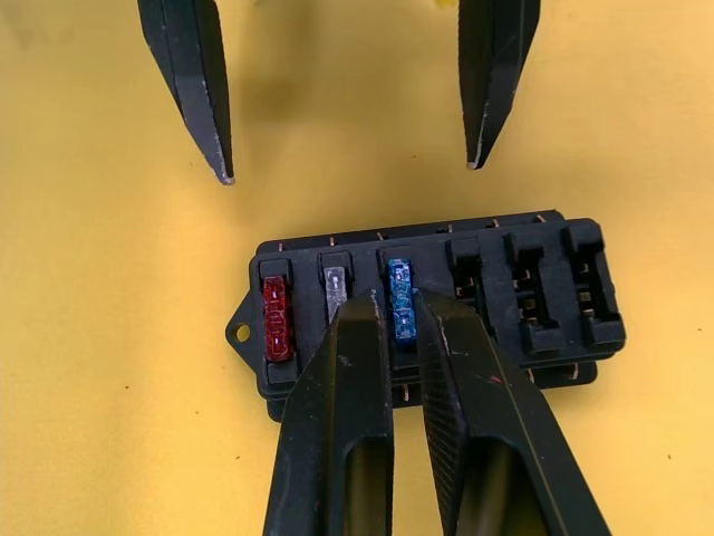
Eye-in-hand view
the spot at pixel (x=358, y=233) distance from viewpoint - 5 in
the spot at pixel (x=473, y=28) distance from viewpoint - 5 in
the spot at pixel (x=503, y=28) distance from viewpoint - 4 in
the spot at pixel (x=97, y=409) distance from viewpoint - 5 in
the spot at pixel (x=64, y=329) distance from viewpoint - 5 in
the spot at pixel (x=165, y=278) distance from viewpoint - 5 in
